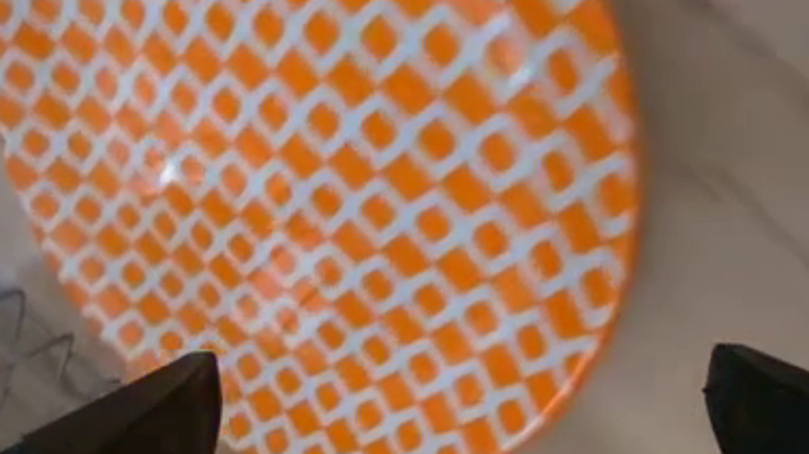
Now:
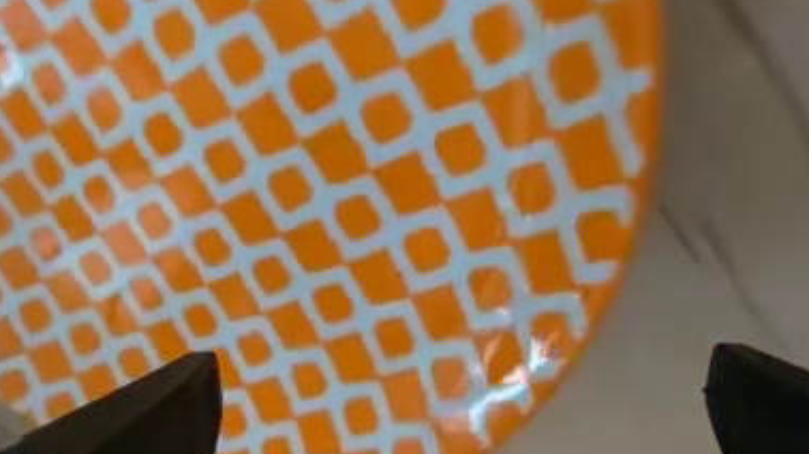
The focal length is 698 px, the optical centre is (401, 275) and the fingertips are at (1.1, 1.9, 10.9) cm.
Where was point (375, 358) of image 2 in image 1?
[470, 339]
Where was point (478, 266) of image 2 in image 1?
[534, 240]
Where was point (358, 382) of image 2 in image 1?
[461, 361]
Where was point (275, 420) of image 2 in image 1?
[402, 408]
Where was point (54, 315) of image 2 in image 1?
[224, 350]
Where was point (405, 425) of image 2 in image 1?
[504, 389]
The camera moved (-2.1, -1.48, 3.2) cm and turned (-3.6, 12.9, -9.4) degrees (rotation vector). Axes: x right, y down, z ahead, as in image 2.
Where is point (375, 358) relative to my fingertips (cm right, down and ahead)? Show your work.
Match in image 1: (470, 339)
Lens distortion: small
Corrected for the turn = (470, 339) rotated by (3.6, -12.9, 9.4) degrees = (305, 293)
Parallax in x = 305 - 375 = -70 px
Pixels from centre = 305 - 401 = -96 px
Depth = (focal length * move right - pixels from centre * move ahead) / parallax = (698 * (-2.1) - (-96) * 3.2) / (-70) = (-1465.8 - (-307.2)) / (-70) = -1158.6 / (-70) = 16.6 cm
Right of the camera = (x - centre x) * depth / focal length = (375 - 401) * 16.6 / 698 = -0.6 cm
Down from the camera = (y - centre y) * depth / focal length = (358 - 275) * 16.6 / 698 = 2.0 cm
From the fingertips = (right, down, depth) - fingertips = (-0.6, 2.0, 16.6) - (1.1, 1.9, 10.9) = (-1.7, 0.1, 5.7) cm
Between the fingers? no
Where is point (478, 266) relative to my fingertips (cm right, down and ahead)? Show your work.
Match in image 1: (534, 240)
Lens distortion: small
Corrected for the turn = (534, 240) rotated by (3.6, -12.9, 9.4) degrees = (384, 206)
Parallax in x = 384 - 478 = -94 px
Pixels from centre = 384 - 401 = -17 px
Depth = (focal length * move right - pixels from centre * move ahead) / parallax = (698 * (-2.1) - (-17) * 3.2) / (-94) = (-1465.8 - (-54.4)) / (-94) = -1411.4 / (-94) = 15.0 cm
Right of the camera = (x - centre x) * depth / focal length = (478 - 401) * 15.0 / 698 = 1.7 cm
Down from the camera = (y - centre y) * depth / focal length = (266 - 275) * 15.0 / 698 = -0.2 cm
From the fingertips = (right, down, depth) - fingertips = (1.7, -0.2, 15.0) - (1.1, 1.9, 10.9) = (0.6, -2.1, 4.1) cm
Between the fingers? no
